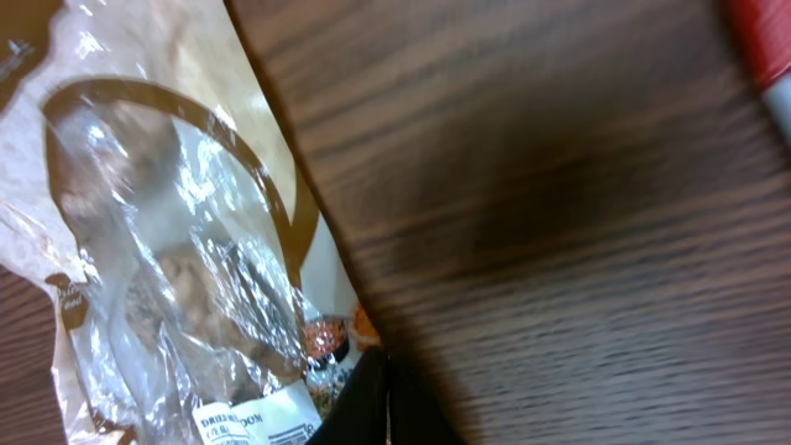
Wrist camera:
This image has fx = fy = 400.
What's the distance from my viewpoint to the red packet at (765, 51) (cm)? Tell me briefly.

The red packet at (765, 51) appears at a camera distance of 7.9 cm.

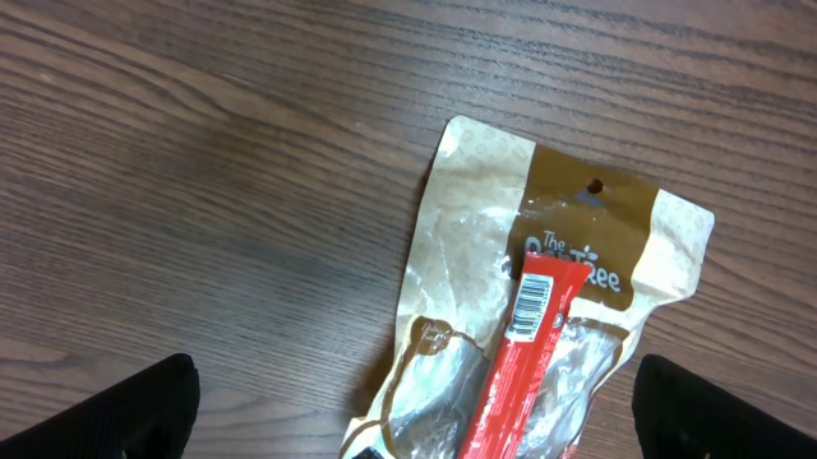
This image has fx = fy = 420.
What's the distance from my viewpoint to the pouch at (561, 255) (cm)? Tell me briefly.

The pouch at (561, 255) appears at a camera distance of 19.8 cm.

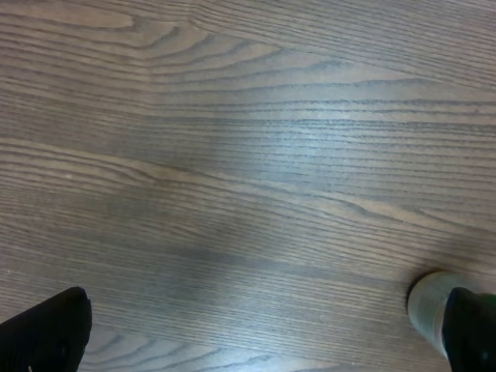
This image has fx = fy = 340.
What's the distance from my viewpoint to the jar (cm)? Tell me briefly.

The jar appears at a camera distance of 8.8 cm.

